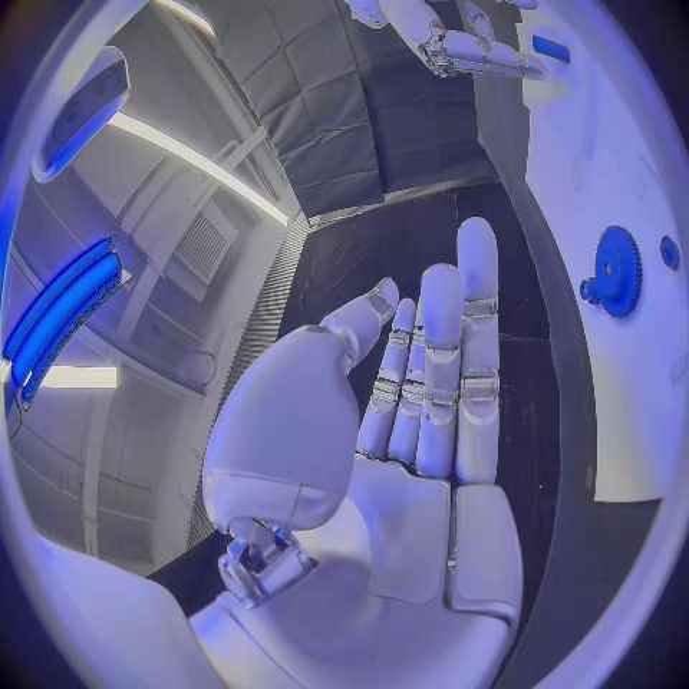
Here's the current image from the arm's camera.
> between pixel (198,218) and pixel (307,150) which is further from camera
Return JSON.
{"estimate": "pixel (198,218)"}
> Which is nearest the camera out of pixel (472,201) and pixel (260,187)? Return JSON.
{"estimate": "pixel (472,201)"}
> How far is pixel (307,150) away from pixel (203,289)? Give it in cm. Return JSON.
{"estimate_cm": 122.2}
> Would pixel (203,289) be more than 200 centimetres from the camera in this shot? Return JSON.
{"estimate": false}
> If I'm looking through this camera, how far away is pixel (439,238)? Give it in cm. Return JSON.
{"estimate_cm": 81.7}
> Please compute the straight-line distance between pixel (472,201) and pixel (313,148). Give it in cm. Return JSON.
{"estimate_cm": 90.6}
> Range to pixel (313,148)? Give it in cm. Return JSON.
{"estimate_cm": 89.3}
